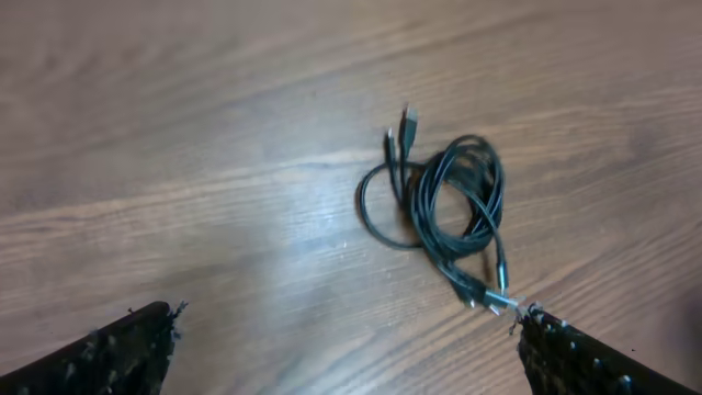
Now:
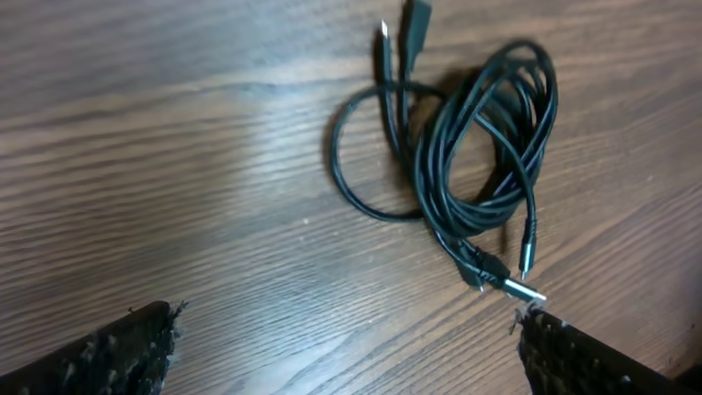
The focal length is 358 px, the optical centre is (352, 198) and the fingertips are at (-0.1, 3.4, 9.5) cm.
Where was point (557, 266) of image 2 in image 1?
[538, 296]
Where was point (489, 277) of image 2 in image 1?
[474, 290]
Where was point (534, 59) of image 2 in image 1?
[478, 145]
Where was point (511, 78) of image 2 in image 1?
[470, 158]
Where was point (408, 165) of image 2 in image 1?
[410, 211]
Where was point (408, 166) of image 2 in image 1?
[409, 211]
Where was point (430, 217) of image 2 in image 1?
[426, 244]
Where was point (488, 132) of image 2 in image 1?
[460, 190]
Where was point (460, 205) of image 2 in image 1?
[445, 235]
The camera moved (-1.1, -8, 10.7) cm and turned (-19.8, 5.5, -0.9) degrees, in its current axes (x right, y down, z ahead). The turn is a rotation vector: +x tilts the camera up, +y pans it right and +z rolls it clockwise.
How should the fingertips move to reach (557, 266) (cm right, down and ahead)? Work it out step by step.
Same point in image 1: (538, 296)
Lens distortion: small
Without the rotation = (538, 296) rotated by (19.8, -5.5, 0.9) degrees = (490, 171)
Shift in y = 171 - 266 = -95 px
Pixels from centre = 171 - 198 = -27 px
Depth = (focal length * move down - pixels from centre * move ahead) / shift = (358 * (-8) - (-27) * 10.7) / (-95) = (-2864 - (-288.9)) / (-95) = -2575.1 / (-95) = 27.1 cm
Right of the camera: about 15.7 cm
Down from the camera: about 5.2 cm
From the fingertips = (right, down, depth) - fingertips = (15.7, 5.2, 27.1) - (-0.1, 3.4, 9.5) = (15.8, 1.8, 17.6) cm
Between the fingers? no
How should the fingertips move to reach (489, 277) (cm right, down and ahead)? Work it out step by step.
Same point in image 1: (474, 290)
Lens distortion: small
Without the rotation = (474, 290) rotated by (19.8, -5.5, 0.9) degrees = (433, 165)
Shift in y = 165 - 277 = -112 px
Pixels from centre = 165 - 198 = -33 px
Depth = (focal length * move down - pixels from centre * move ahead) / shift = (358 * (-8) - (-33) * 10.7) / (-112) = (-2864 - (-353.1)) / (-112) = -2510.9 / (-112) = 22.4 cm
Right of the camera = (x - centre x) * depth / focal length = (489 - 352) * 22.4 / 358 = 8.6 cm
Down from the camera = (y - centre y) * depth / focal length = (277 - 198) * 22.4 / 358 = 4.9 cm
From the fingertips = (right, down, depth) - fingertips = (8.6, 4.9, 22.4) - (-0.1, 3.4, 9.5) = (8.7, 1.5, 12.9) cm
Between the fingers? no
